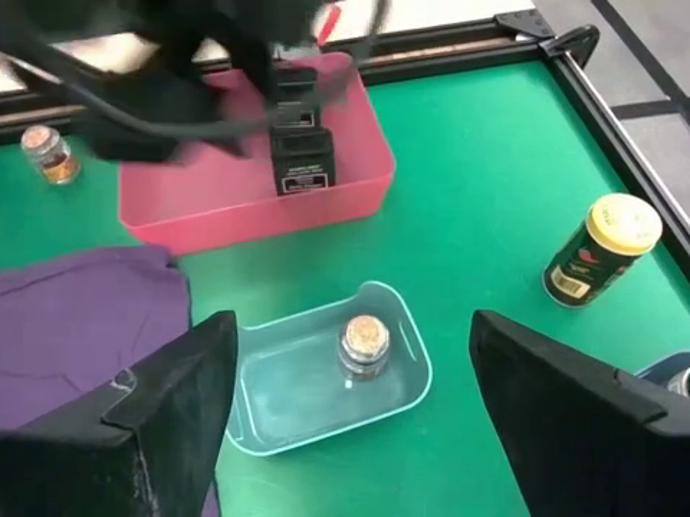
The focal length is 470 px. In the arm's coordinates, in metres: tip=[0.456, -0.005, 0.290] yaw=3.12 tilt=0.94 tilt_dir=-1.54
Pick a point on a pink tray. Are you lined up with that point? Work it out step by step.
Pink tray: pixel (223, 187)
Where the gripper would land, going straight down: (361, 491)
Offset right in the image: about -0.138 m
Offset up in the image: about 0.298 m
Image right, in the arm's axes = (cos(yaw), sin(yaw)) = (cos(3.12), sin(3.12)) = (-1.000, 0.022)
Image up, in the arm's axes = (-sin(yaw), cos(yaw)) = (-0.022, -1.000)
Move = offset right * image right + offset up * image up = -0.138 * (-1.000, 0.022) + 0.298 * (-0.022, -1.000) = (0.131, -0.301) m
Goal = tip + move = (0.456, -0.005) + (0.131, -0.301) = (0.587, -0.306) m
Length of the move = sqrt(0.131^2 + (-0.301)^2) = 0.328 m
Lined up (within 0.02 m)? 0.328 >= 0.02, so no
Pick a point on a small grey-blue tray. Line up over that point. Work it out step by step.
Small grey-blue tray: pixel (302, 404)
Where the gripper would land, going straight down: (361, 491)
Offset right in the image: about -0.046 m
Offset up in the image: about 0.065 m
Image right, in the arm's axes = (cos(yaw), sin(yaw)) = (cos(3.12), sin(3.12)) = (-1.000, 0.022)
Image up, in the arm's axes = (-sin(yaw), cos(yaw)) = (-0.022, -1.000)
Move = offset right * image right + offset up * image up = -0.046 * (-1.000, 0.022) + 0.065 * (-0.022, -1.000) = (0.045, -0.066) m
Goal = tip + move = (0.456, -0.005) + (0.045, -0.066) = (0.501, -0.071) m
Length of the move = sqrt(0.045^2 + (-0.066)^2) = 0.080 m
Lined up already (within 0.02 m)? 0.080 >= 0.02, so no
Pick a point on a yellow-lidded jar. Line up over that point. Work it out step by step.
Yellow-lidded jar: pixel (618, 231)
Where the gripper would land, going straight down: (361, 491)
Offset right in the image: about 0.195 m
Offset up in the image: about 0.158 m
Image right, in the arm's axes = (cos(yaw), sin(yaw)) = (cos(3.12), sin(3.12)) = (-1.000, 0.022)
Image up, in the arm's axes = (-sin(yaw), cos(yaw)) = (-0.022, -1.000)
Move = offset right * image right + offset up * image up = 0.195 * (-1.000, 0.022) + 0.158 * (-0.022, -1.000) = (-0.198, -0.154) m
Goal = tip + move = (0.456, -0.005) + (-0.198, -0.154) = (0.258, -0.159) m
Length of the move = sqrt((-0.198)^2 + (-0.154)^2) = 0.251 m
Lined up already (within 0.02 m)? 0.251 >= 0.02, so no
